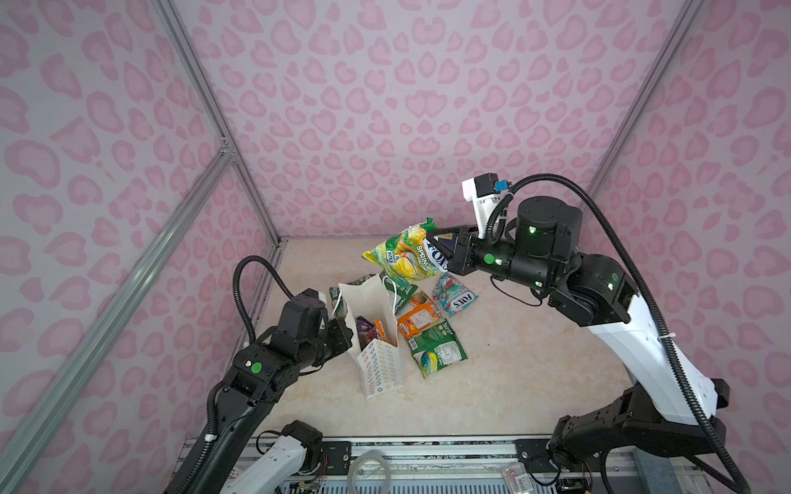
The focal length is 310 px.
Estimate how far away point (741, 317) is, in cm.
65.0
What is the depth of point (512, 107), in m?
0.899
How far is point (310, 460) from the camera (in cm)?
65.1
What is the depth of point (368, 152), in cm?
99.2
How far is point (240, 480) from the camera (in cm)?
51.6
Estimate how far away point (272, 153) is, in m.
0.981
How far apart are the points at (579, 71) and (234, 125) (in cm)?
98.4
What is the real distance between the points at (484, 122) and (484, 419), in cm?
84.8
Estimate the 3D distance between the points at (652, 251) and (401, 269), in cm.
77.6
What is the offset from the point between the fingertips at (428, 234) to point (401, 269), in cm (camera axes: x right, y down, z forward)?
-4.6, 6.1, 4.4
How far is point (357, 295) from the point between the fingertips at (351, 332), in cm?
10.8
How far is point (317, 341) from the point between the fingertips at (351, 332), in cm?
15.0
